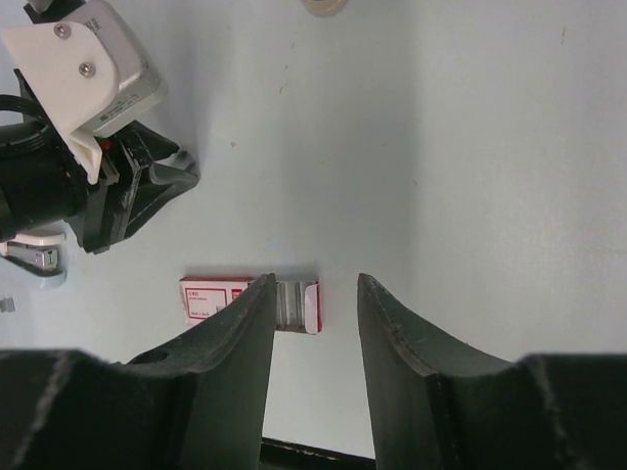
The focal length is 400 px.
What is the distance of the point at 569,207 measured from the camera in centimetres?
23.1

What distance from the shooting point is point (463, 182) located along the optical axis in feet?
0.825

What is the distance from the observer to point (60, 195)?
0.727 ft

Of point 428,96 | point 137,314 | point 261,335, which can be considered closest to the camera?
point 261,335

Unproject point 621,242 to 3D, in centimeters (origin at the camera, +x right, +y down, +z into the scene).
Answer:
(17.6, 0.4, 22.4)

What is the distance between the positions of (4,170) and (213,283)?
0.162 meters

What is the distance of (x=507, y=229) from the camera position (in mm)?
246

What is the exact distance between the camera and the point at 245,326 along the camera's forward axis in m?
0.093

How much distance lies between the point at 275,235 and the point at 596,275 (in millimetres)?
212

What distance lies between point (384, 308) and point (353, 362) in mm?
210

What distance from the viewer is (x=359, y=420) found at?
30.9 cm

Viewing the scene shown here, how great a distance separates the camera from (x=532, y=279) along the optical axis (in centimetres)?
24.4

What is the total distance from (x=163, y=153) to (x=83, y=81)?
0.148 m

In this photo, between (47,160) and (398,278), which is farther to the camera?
(398,278)

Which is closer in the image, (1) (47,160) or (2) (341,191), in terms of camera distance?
(1) (47,160)

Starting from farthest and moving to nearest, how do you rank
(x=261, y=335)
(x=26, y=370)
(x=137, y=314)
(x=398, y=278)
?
(x=137, y=314) > (x=398, y=278) > (x=261, y=335) > (x=26, y=370)

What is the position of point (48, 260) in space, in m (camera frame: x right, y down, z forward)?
(-0.261, 0.025, 0.394)

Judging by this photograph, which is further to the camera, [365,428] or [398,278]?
[365,428]

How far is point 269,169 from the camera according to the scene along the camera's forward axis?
303mm

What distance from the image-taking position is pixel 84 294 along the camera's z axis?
0.403 meters

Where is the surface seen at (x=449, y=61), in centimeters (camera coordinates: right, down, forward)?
(8.4, -10.7, 24.5)

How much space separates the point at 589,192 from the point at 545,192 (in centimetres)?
2.3

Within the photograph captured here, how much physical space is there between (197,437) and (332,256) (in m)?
0.236
